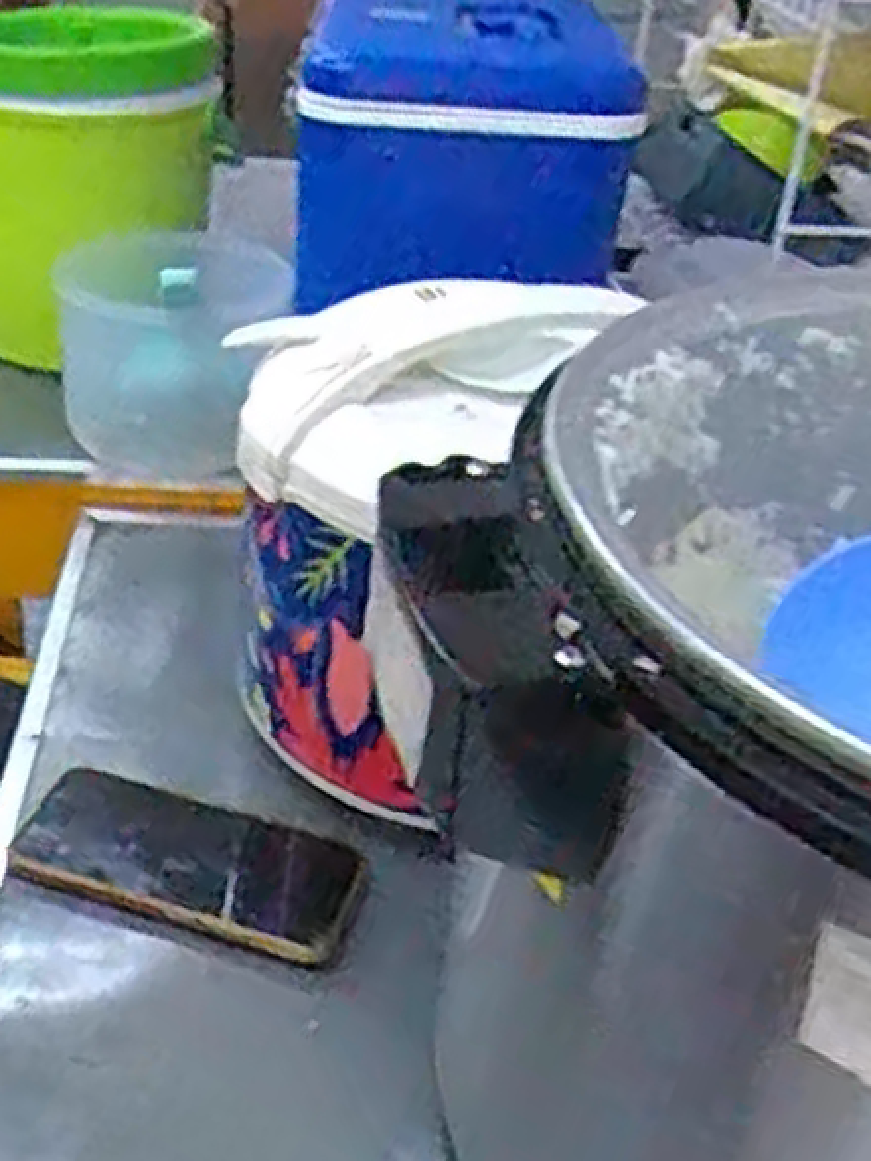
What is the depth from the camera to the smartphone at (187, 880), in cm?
67.8
